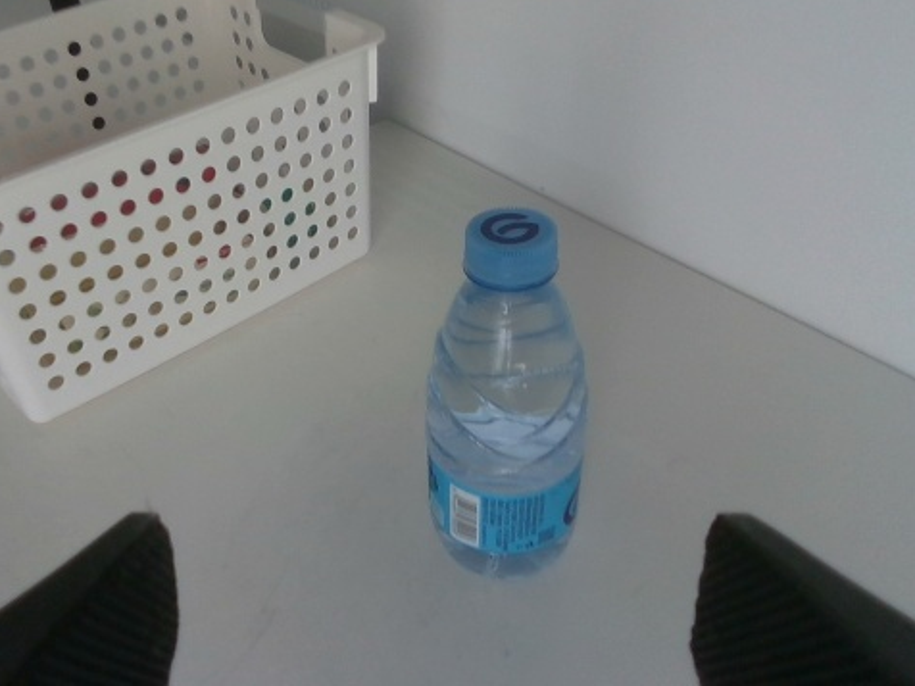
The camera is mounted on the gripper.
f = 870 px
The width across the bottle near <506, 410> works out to 5.9 centimeters.
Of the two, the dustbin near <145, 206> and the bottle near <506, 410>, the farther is the dustbin.
